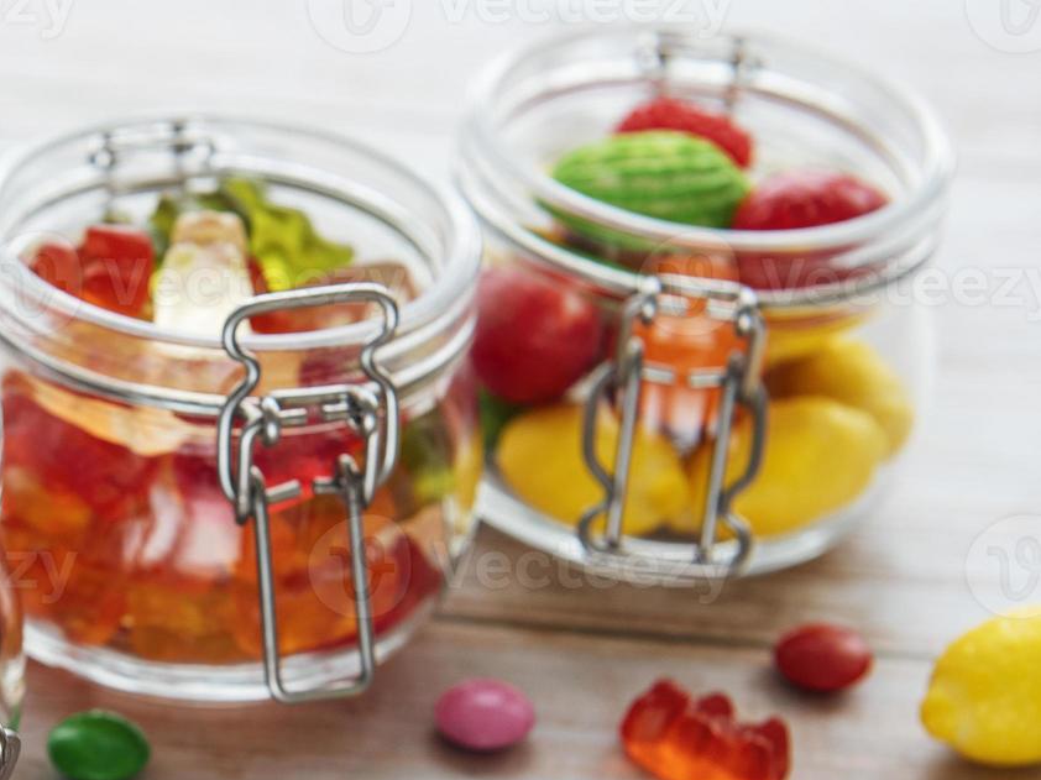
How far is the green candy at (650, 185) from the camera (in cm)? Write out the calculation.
Edge pixels: (559, 157), (745, 196)
Actual span ~ 2.7 cm
Span in the image = sqrt((745 - 559)**2 + (196 - 157)**2) = 190 px
Focal length ~ 4550 px
Distance from the camera = focal length * actual span / span in the image = 4550 * 2.7 / 190 = 64.7 cm
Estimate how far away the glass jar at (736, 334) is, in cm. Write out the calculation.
Edge pixels: (695, 27), (695, 579)
Actual span ~ 7.9 cm
Span in the image = 579 - 27 = 552 px
Distance from the camera = focal length * actual span / span in the image = 4550 * 7.9 / 552 = 65.1 cm
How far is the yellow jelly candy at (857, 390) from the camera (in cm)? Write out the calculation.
Edge pixels: (772, 370), (909, 437)
Actual span ~ 2.2 cm
Span in the image = sqrt((909 - 772)**2 + (437 - 370)**2) = 153 px
Distance from the camera = focal length * actual span / span in the image = 4550 * 2.2 / 153 = 65.4 cm
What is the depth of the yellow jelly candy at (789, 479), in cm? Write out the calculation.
Edge pixels: (680, 530), (865, 413)
Actual span ~ 3.1 cm
Span in the image = sqrt((865 - 680)**2 + (530 - 413)**2) = 219 px
Distance from the camera = focal length * actual span / span in the image = 4550 * 3.1 / 219 = 64.4 cm
